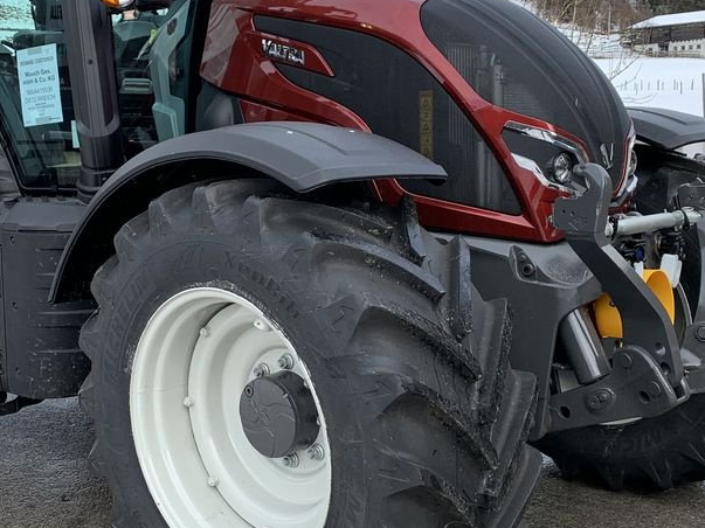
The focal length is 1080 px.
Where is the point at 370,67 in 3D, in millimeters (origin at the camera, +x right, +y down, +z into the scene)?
(48, -548, 3000)

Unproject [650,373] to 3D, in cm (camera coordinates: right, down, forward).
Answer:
(74, 27, 282)

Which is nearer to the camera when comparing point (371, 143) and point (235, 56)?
point (371, 143)

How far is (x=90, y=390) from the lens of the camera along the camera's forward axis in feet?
9.48

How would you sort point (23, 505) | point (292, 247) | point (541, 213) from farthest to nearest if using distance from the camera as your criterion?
1. point (23, 505)
2. point (541, 213)
3. point (292, 247)

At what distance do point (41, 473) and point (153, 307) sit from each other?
1.55 meters

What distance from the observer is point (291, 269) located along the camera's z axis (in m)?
2.44

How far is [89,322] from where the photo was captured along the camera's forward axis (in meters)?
2.92

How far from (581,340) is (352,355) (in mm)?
790

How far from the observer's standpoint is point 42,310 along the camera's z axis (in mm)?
3263

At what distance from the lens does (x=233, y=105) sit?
3.29m

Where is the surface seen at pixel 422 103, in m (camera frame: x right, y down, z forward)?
(0.19, -0.44, 2.95)

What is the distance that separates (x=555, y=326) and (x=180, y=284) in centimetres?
92

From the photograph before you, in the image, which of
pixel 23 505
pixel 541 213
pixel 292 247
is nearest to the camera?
pixel 292 247

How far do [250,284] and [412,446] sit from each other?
53cm

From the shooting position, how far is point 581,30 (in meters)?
20.4

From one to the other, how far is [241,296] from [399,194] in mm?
667

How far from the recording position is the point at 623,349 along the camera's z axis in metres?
2.86

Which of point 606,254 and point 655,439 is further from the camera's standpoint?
point 655,439

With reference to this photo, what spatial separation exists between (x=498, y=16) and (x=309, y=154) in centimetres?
88

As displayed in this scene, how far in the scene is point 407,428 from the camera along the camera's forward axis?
7.63 feet

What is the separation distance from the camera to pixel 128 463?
283 cm

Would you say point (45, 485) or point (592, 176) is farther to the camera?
point (45, 485)
